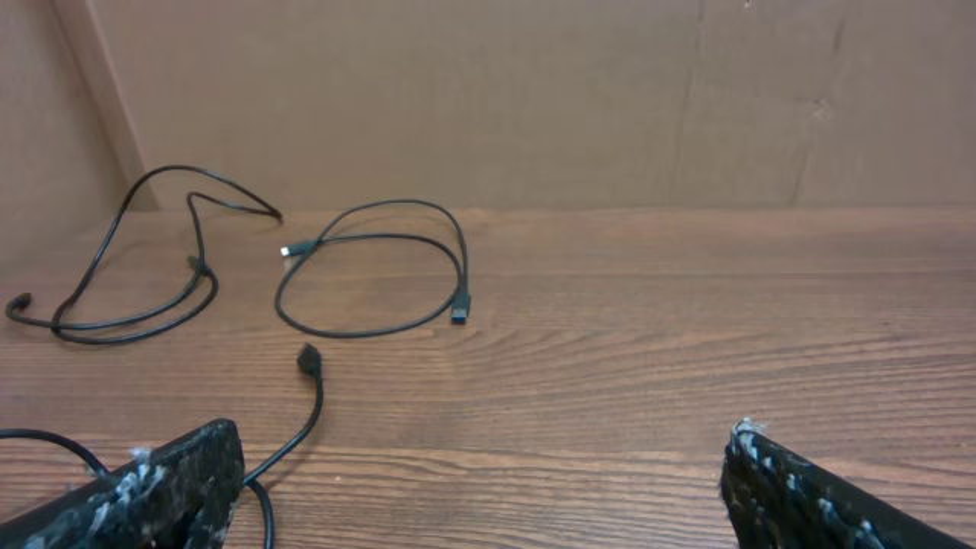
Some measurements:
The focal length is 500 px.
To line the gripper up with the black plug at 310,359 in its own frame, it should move 0.134 meters left and 0.147 meters down.
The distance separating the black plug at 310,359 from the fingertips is 0.307 meters.
